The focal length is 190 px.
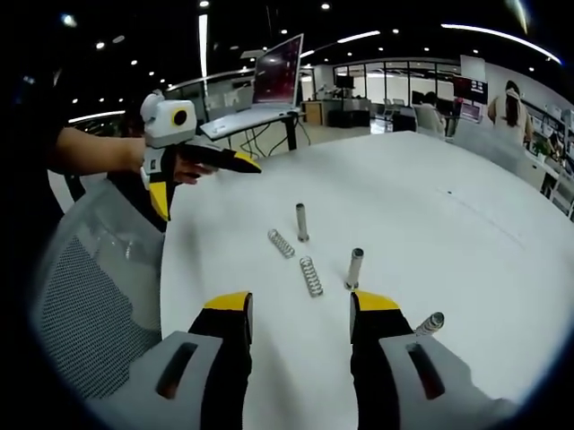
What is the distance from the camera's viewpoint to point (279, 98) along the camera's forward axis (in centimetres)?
52.1

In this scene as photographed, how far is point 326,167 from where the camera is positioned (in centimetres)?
49.5

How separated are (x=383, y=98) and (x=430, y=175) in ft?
20.06

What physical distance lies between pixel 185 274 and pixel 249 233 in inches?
4.85

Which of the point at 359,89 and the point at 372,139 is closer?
the point at 372,139

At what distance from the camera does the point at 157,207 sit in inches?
6.39

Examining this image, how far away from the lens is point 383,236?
262 millimetres

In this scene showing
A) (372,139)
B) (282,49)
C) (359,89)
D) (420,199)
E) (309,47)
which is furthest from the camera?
(359,89)

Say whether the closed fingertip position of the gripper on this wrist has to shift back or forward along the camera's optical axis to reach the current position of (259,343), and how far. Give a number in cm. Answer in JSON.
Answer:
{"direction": "forward", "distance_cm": 2.6}

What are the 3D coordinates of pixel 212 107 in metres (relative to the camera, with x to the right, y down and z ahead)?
(-2.461, -3.064, 4.649)

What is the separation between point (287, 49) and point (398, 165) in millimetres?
488

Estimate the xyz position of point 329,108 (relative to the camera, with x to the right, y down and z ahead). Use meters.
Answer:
(0.917, -2.701, 4.491)

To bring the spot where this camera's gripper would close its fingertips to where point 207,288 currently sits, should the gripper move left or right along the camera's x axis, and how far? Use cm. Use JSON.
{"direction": "left", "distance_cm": 11.6}

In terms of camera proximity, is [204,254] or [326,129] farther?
[326,129]

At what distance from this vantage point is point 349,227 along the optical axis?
0.29m

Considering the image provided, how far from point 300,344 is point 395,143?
0.79 metres

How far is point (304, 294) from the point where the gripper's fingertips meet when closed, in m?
0.08

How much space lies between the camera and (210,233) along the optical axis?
1.011 ft

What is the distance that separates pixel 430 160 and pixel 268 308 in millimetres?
655

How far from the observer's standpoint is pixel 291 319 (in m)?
0.17

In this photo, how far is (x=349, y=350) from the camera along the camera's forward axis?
0.14 meters

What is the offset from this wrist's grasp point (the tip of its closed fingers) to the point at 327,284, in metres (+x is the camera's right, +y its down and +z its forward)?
(0.034, 0.024, 0.081)

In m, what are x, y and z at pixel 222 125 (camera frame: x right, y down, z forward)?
(-0.207, -0.242, 0.479)

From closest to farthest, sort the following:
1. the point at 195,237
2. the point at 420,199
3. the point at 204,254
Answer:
1. the point at 204,254
2. the point at 195,237
3. the point at 420,199

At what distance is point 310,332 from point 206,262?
178 mm

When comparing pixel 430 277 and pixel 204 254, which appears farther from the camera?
pixel 204 254

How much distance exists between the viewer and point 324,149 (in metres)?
0.64
